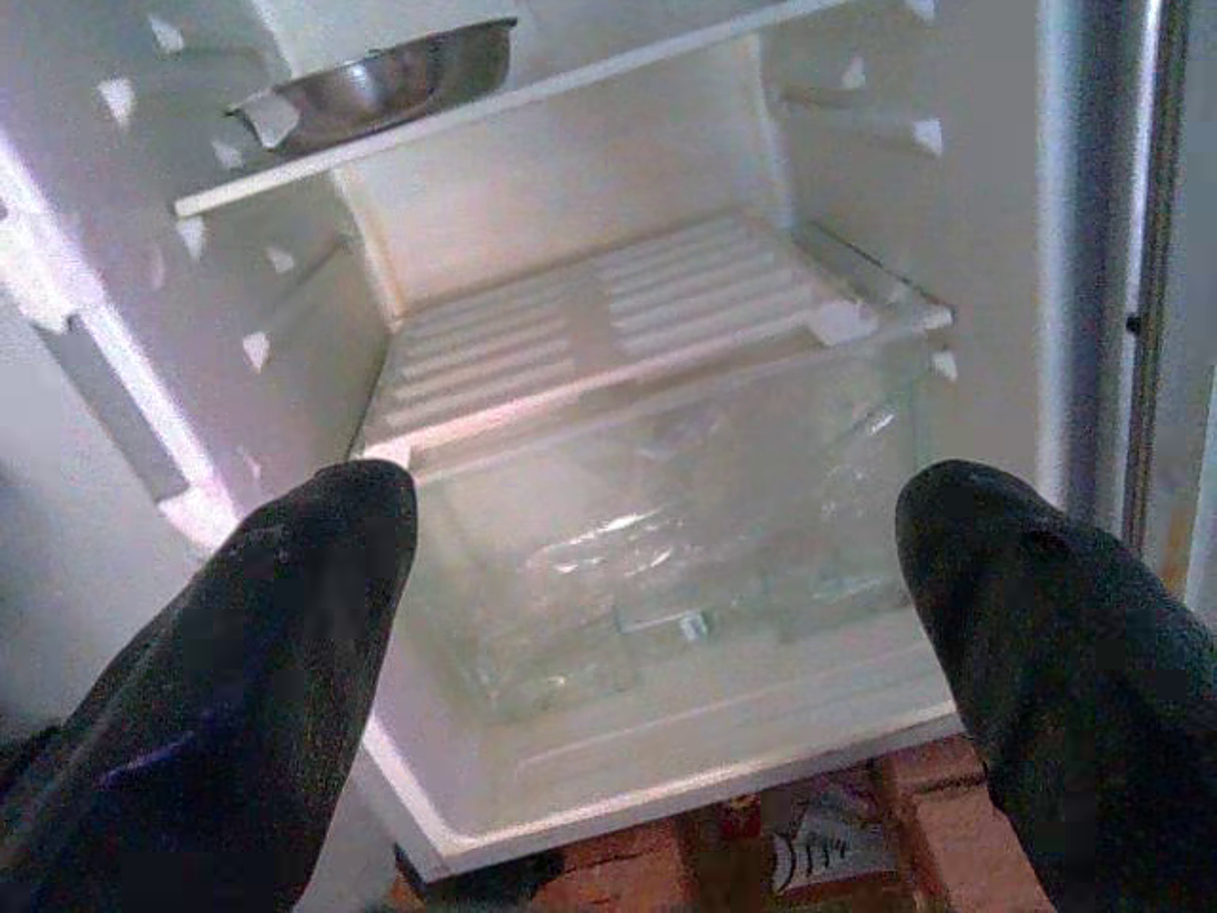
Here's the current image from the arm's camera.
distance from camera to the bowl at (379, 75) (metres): 0.359
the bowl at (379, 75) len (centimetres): 14.0
